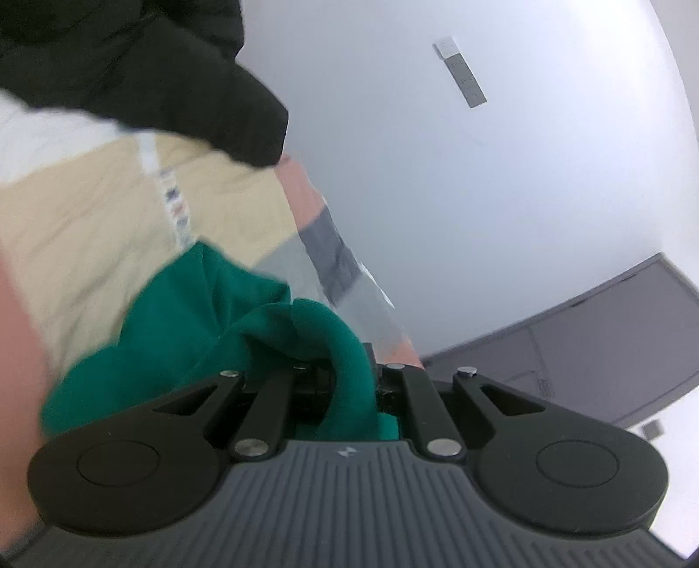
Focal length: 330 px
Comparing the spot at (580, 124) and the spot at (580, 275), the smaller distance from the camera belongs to the spot at (580, 124).
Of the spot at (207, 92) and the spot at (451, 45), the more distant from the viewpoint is the spot at (451, 45).
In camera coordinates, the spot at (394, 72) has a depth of 125 cm.
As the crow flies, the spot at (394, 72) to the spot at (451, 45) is 30 cm.
